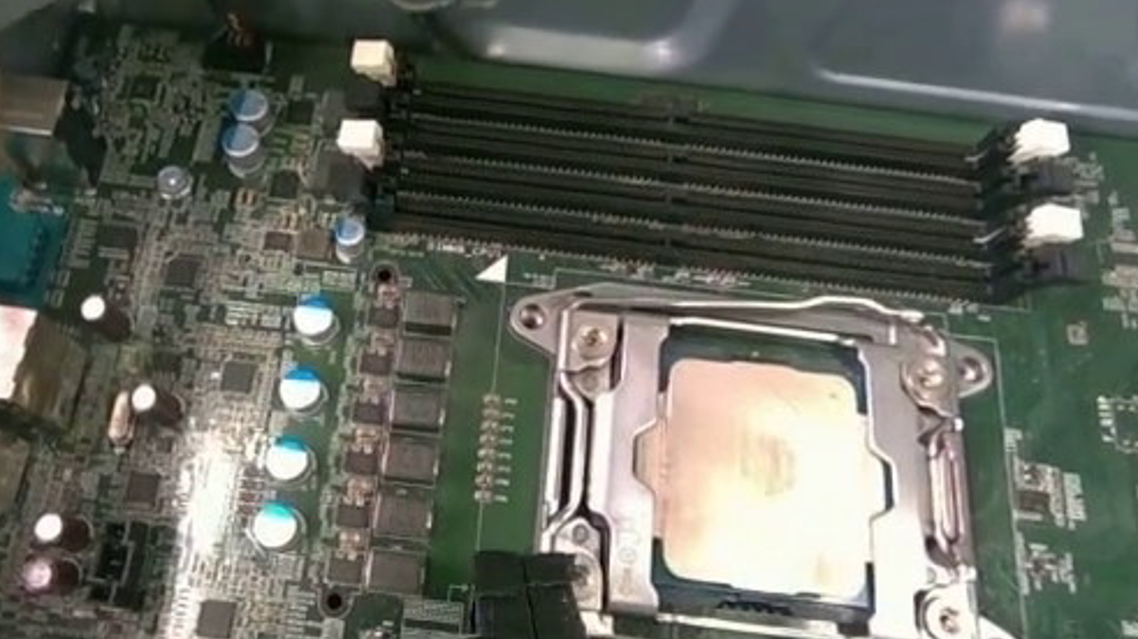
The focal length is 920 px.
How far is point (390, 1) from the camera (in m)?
0.205
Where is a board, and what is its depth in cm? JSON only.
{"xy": [1088, 441], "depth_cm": 19.0}
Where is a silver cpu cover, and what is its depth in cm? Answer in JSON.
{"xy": [759, 480], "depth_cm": 17.7}
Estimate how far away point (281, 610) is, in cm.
17.2
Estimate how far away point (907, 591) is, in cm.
17.1
